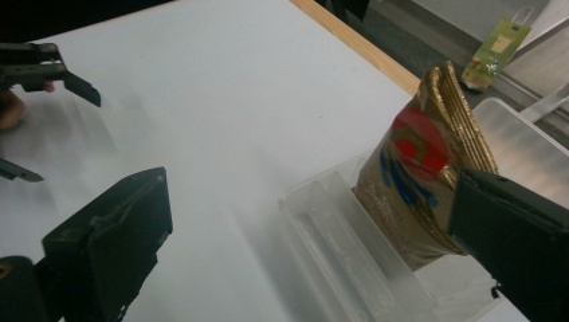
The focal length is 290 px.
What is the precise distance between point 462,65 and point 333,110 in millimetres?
1361

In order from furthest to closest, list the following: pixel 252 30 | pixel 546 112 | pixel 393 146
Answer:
pixel 546 112 → pixel 252 30 → pixel 393 146

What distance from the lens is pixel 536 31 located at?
1.293 metres

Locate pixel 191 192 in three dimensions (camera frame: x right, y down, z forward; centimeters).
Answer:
(-9.9, 3.4, 31.2)

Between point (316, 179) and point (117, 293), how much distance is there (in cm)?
20.4

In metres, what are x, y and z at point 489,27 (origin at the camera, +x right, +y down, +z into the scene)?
(0.961, -0.624, 1.355)

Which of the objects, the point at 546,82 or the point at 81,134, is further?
the point at 546,82

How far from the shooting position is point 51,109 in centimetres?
36.8

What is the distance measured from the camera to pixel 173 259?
27.4cm

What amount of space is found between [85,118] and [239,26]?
269 mm

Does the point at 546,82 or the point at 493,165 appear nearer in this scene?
the point at 493,165

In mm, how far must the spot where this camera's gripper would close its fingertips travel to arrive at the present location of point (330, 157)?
236

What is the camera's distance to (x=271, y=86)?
40.5 centimetres

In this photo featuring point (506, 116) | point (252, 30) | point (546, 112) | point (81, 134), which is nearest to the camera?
point (506, 116)

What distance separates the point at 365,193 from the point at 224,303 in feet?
0.512

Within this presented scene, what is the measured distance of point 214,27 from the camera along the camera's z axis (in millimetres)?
473

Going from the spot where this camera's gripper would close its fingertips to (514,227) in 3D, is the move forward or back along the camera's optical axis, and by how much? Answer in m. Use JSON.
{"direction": "back", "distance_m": 0.045}

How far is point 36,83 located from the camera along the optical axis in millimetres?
298

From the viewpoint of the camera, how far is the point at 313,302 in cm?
25.8

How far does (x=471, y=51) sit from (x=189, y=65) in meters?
1.492

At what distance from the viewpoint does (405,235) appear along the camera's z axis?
19.0cm

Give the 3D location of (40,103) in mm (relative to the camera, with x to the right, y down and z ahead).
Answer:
(-313, -73, 373)

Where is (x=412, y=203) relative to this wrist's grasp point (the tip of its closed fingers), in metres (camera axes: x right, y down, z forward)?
(0.067, 0.018, 0.058)

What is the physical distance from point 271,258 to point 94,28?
0.455m

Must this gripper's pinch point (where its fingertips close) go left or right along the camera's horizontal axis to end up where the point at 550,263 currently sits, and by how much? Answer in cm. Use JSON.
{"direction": "right", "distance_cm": 4.6}

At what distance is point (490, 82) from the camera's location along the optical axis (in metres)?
1.289
